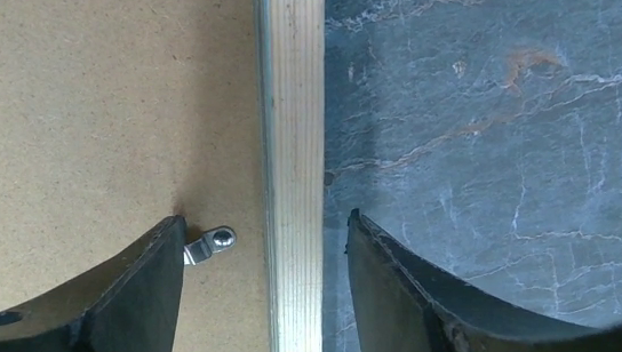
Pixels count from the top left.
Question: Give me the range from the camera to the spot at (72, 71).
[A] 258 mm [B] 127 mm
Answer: B

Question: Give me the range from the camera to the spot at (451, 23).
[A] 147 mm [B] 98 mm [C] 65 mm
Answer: A

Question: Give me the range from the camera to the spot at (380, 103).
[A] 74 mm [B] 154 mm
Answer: B

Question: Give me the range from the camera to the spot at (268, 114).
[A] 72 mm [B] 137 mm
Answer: B

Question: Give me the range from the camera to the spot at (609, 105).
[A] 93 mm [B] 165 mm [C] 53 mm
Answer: B

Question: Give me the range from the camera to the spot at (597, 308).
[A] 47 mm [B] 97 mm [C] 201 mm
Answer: C

